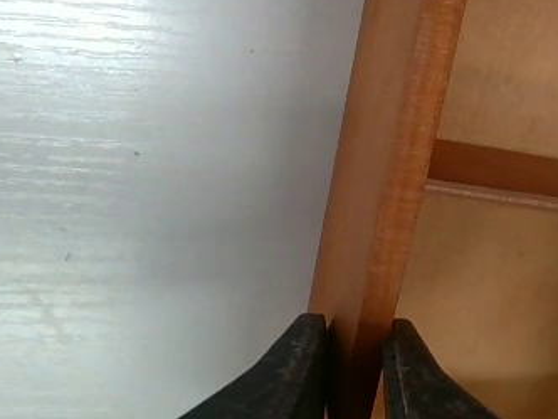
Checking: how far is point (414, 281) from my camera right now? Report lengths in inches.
6.6
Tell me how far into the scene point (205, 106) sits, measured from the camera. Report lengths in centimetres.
15.5
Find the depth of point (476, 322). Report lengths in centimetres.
17.4
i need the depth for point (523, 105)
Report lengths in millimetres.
155
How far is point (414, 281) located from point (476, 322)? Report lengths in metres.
0.023
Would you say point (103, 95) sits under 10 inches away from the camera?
yes
